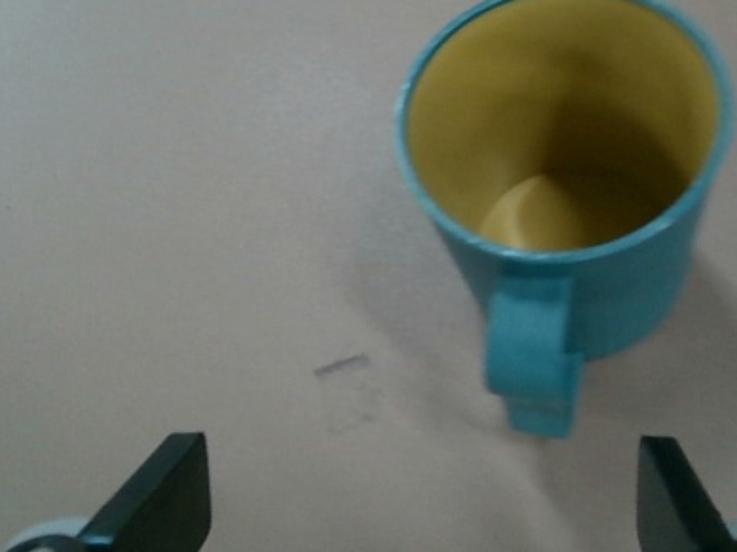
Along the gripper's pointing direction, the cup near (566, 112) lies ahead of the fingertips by 8.9 centimetres.
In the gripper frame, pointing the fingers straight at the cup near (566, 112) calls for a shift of 4.3 centimetres to the right and 8.4 centimetres up.
